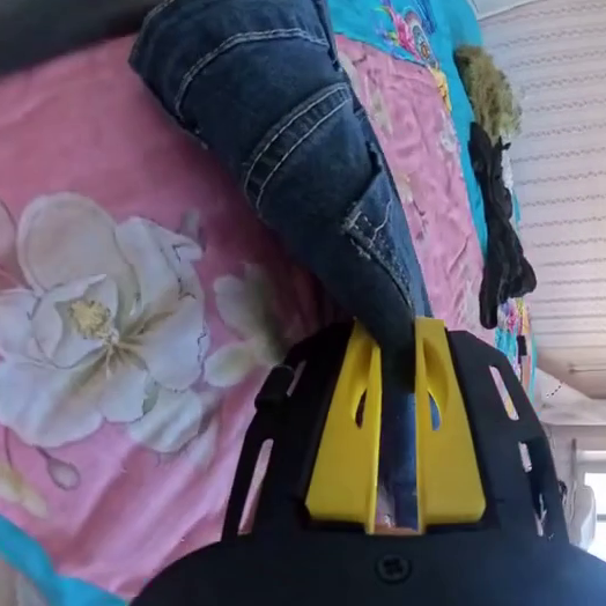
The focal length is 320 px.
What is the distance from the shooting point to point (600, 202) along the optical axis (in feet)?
3.80

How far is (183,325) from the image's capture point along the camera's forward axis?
16.3 centimetres

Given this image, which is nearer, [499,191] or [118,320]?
[118,320]

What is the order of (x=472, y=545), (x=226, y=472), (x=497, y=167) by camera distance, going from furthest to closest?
(x=497, y=167) → (x=226, y=472) → (x=472, y=545)

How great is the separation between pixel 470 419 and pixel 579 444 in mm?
2442

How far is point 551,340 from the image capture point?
168.1 cm

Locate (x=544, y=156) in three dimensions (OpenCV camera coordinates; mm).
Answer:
(1185, -798, 1263)

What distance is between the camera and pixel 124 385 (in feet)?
0.46

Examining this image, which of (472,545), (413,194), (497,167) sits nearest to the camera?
(472,545)

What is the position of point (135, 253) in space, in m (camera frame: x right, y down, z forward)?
(-0.078, -0.022, 0.144)

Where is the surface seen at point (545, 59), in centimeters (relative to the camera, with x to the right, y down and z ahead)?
(107.5, -126.1, 103.2)

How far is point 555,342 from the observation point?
1667 millimetres

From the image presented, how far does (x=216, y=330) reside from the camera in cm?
17.9

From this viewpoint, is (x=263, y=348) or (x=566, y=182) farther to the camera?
(x=566, y=182)

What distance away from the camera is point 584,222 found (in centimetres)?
126.1

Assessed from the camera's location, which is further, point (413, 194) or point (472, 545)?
point (413, 194)

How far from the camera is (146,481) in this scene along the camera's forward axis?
0.15 m

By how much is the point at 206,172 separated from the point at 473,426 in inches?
6.74

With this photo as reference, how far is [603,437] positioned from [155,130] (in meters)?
2.55

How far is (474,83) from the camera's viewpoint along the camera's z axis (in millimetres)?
747

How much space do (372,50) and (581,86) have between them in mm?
1562

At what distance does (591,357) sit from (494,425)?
92.89 inches

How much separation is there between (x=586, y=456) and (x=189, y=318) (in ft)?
8.24
